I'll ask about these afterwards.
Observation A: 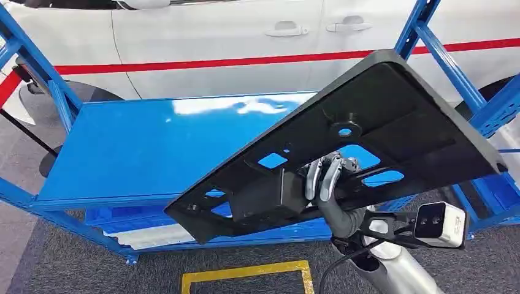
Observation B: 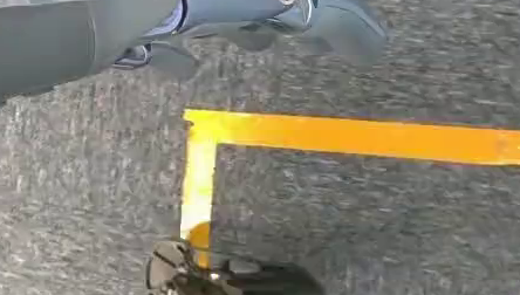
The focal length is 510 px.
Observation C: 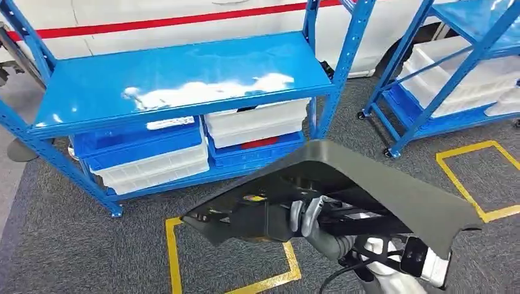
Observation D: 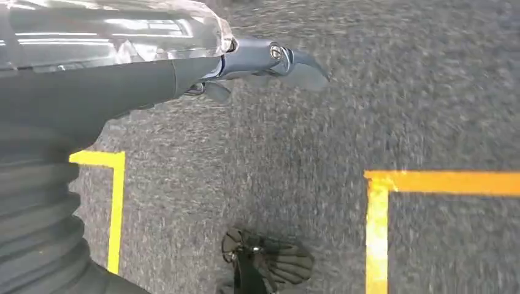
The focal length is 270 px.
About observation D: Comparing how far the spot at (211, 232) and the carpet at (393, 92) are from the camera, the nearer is the carpet at (393, 92).
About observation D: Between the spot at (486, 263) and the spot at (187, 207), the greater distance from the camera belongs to the spot at (187, 207).
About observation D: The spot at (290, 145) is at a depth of 27.3 cm.
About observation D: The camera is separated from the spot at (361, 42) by 26.1 cm.
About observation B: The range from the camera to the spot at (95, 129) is 30.5 cm.
